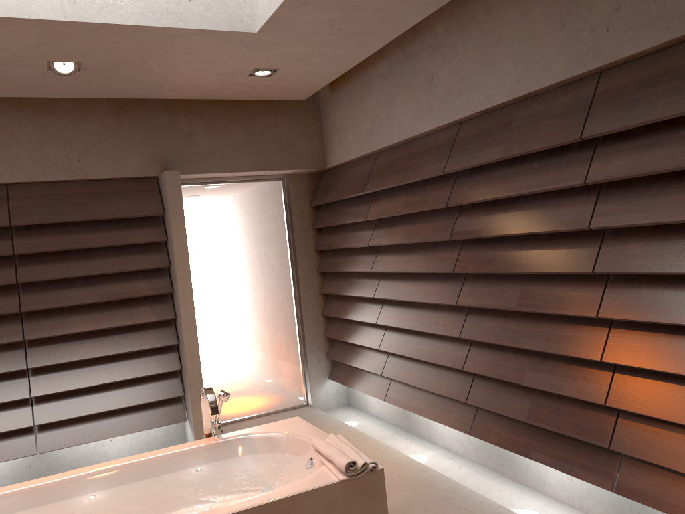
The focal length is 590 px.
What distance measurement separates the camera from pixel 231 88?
4.04 meters

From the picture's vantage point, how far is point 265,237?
500cm

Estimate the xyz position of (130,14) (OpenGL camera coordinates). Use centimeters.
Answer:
(-100, 114, -279)

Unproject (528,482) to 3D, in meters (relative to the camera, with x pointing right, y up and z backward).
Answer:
(1.03, -1.24, -3.27)

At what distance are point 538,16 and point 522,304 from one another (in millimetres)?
1355

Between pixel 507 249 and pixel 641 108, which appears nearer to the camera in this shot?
pixel 641 108

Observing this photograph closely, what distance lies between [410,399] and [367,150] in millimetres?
1786

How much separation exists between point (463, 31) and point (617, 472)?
2308mm

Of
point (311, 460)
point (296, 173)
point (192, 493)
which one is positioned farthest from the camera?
point (296, 173)

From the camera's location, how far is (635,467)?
98.4 inches

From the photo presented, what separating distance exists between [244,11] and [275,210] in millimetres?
2190

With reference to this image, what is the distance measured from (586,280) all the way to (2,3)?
2.83 m

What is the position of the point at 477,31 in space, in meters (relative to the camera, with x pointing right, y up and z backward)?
(0.71, 1.18, -3.11)

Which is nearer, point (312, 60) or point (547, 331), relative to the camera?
point (547, 331)

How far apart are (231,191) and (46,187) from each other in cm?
138

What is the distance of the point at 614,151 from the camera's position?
2.43 metres

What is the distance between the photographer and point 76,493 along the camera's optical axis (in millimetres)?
2541

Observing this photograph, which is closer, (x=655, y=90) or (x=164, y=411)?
(x=655, y=90)

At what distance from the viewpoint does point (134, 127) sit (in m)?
4.29

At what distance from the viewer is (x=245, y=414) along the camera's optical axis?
193 inches

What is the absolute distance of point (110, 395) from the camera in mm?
4156

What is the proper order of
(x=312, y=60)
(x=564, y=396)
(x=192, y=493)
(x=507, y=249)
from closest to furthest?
(x=192, y=493) < (x=564, y=396) < (x=507, y=249) < (x=312, y=60)

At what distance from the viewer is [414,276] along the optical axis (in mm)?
3918
